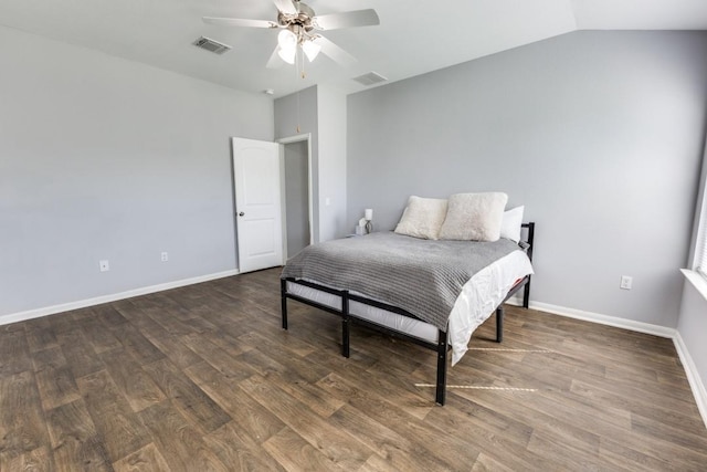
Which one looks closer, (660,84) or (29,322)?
(660,84)

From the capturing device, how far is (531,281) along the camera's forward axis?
3230 millimetres

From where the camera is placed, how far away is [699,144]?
7.84ft

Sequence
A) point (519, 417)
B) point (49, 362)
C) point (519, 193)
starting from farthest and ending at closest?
point (519, 193), point (49, 362), point (519, 417)

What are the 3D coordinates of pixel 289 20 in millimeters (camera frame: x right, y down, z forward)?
(-438, -1485, 2133)

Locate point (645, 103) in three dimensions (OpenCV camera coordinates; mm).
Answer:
(2408, -1092, 2549)

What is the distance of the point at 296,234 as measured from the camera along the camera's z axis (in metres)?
5.31

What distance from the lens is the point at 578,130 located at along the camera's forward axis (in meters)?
2.84

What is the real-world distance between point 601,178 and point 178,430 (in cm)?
367

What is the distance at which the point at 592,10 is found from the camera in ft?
7.80

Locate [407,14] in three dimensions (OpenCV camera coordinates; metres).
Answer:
(0.44, -1.80, 2.52)

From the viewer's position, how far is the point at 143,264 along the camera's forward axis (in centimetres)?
372

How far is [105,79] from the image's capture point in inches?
130

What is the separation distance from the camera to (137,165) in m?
3.59

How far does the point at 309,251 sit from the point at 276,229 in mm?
2597

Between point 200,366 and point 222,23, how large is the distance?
235 centimetres

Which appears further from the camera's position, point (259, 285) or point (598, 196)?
point (259, 285)

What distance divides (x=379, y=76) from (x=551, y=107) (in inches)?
76.8

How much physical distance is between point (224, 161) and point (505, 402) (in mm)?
4221

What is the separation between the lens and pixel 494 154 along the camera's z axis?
3328 mm

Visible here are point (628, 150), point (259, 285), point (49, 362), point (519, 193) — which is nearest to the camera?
point (49, 362)

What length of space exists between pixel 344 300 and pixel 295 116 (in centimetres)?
329

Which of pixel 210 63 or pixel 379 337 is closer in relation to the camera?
pixel 379 337
